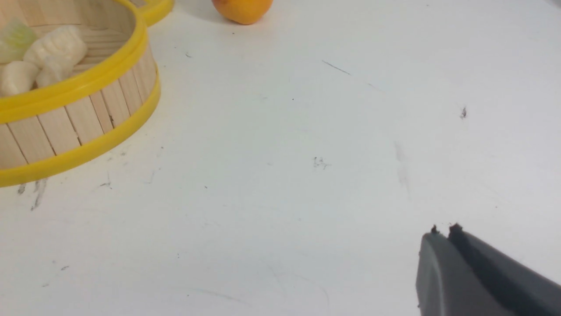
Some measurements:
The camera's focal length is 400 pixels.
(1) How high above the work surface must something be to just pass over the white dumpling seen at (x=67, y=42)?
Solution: 5.5 cm.
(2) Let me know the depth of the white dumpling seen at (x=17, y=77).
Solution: 31.2 cm.
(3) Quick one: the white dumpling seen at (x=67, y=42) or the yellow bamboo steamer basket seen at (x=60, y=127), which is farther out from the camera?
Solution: The white dumpling.
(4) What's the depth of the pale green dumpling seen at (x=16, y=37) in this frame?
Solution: 36.4 cm.
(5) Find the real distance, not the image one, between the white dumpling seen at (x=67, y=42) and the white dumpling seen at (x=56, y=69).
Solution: 4.4 cm.
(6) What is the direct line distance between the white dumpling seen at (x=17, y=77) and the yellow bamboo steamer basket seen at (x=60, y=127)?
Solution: 7.0 cm.
